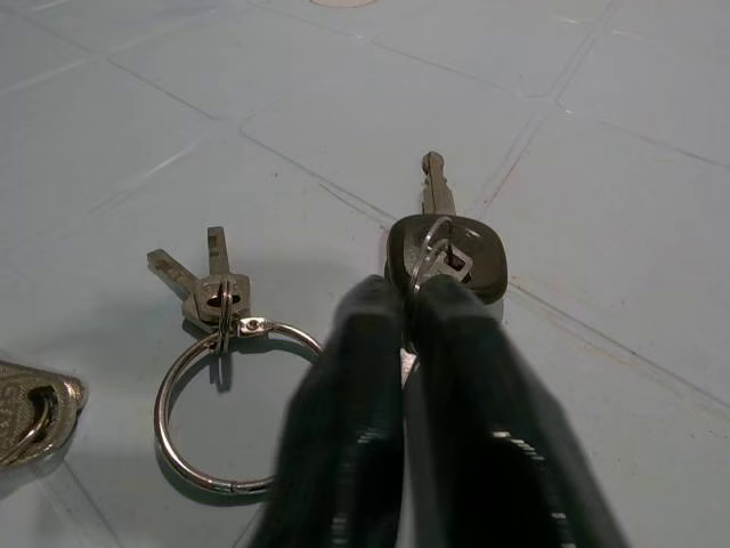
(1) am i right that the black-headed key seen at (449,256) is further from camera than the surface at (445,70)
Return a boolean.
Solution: False
